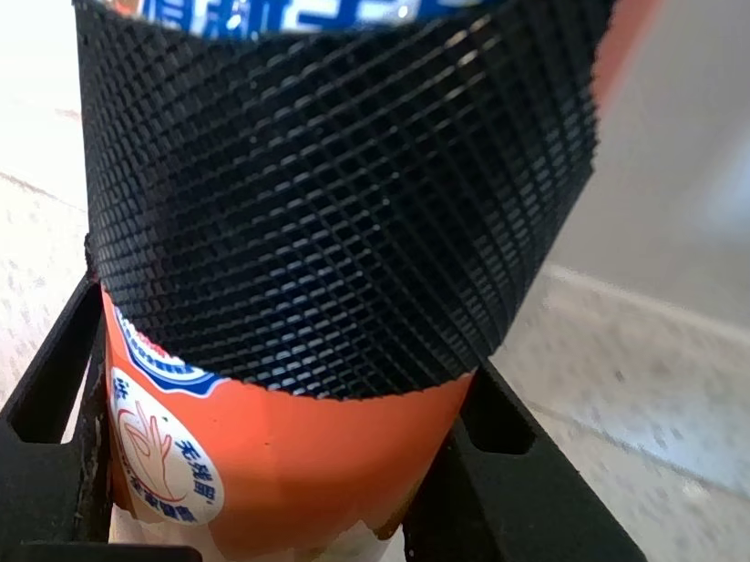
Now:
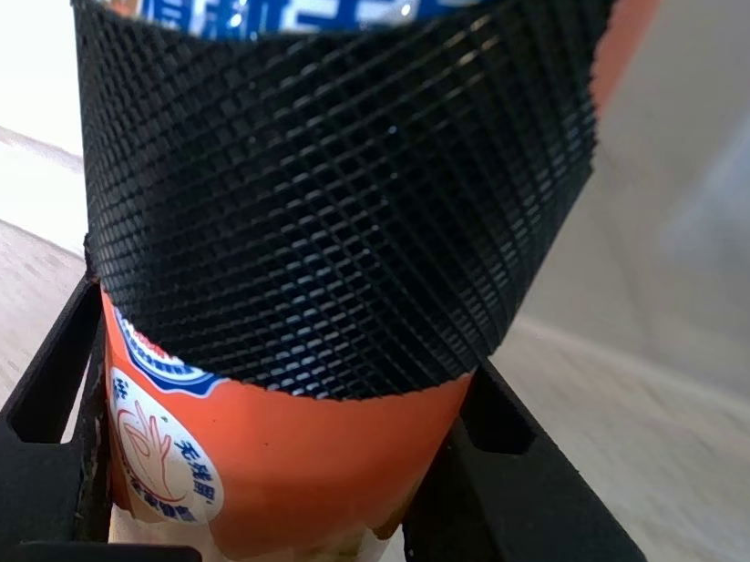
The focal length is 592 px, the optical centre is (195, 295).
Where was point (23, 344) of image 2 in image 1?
hidden
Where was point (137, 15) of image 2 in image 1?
on the gripper
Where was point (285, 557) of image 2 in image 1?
on the gripper
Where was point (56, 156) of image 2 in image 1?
hidden
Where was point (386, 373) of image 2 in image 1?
on the gripper
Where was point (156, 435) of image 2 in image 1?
moved
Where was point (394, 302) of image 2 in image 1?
on the gripper
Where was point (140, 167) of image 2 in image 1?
on the gripper
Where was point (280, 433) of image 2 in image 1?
moved
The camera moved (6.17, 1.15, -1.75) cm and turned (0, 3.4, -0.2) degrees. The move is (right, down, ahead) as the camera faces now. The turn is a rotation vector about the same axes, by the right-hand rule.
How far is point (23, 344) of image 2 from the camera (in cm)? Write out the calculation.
In image 1: hidden, so can't triangulate
Estimated depth ~ 23.2 cm
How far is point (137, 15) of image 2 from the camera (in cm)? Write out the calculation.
In image 1: it moves with the camera, so can't triangulate
Estimated depth ~ 5.3 cm
